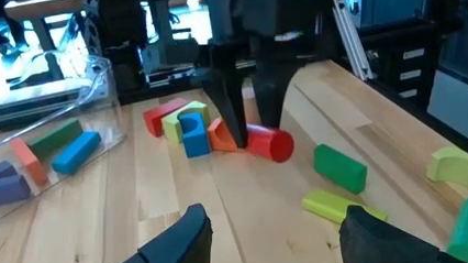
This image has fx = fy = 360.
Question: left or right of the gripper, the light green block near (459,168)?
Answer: right

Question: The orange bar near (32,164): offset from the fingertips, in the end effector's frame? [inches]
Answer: left by 10.1 / down by 3.4 / forward by 11.5

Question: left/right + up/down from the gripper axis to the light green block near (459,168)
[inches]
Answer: right by 8.0 / down by 2.7

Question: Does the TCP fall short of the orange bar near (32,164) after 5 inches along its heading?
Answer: Yes.

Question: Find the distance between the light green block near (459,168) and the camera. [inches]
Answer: 13.6

